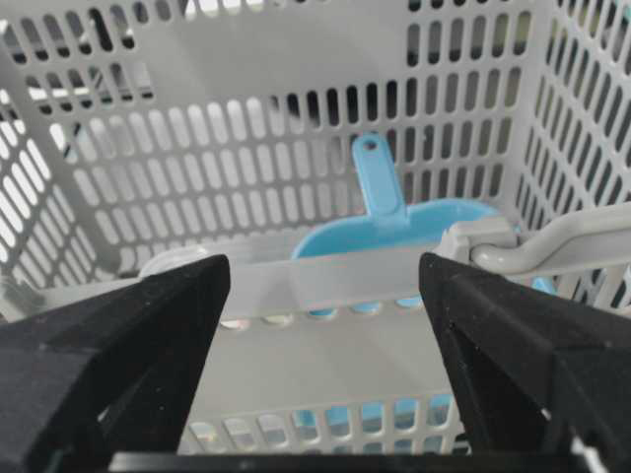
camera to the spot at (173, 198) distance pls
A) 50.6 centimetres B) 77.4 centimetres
A
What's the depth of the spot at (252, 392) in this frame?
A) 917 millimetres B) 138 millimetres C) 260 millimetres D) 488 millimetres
C
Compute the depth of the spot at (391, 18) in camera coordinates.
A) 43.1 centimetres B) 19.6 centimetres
A
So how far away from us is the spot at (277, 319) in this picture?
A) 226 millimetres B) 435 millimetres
A
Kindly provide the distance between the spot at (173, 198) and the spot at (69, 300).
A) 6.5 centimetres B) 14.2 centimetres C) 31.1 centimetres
C
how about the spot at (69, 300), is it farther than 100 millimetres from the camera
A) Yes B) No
A
